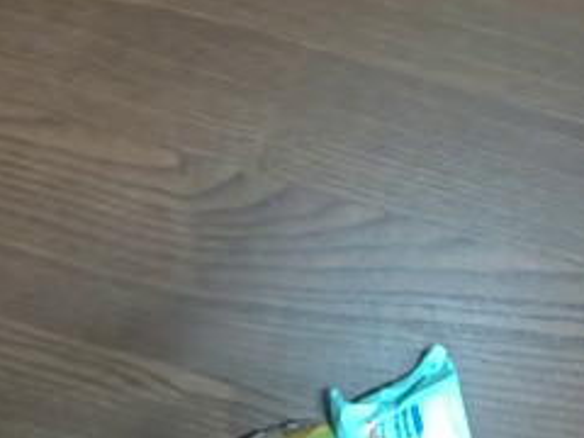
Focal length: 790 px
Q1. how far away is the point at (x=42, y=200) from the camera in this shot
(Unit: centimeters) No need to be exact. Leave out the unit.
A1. 47

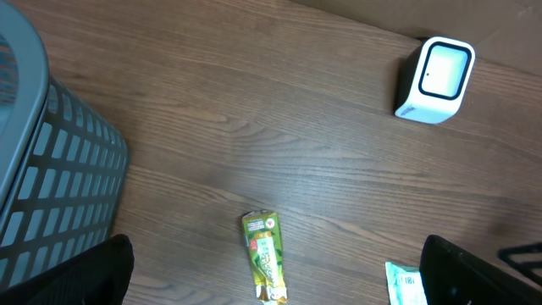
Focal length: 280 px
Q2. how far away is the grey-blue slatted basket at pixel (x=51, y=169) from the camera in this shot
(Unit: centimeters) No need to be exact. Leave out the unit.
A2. 24

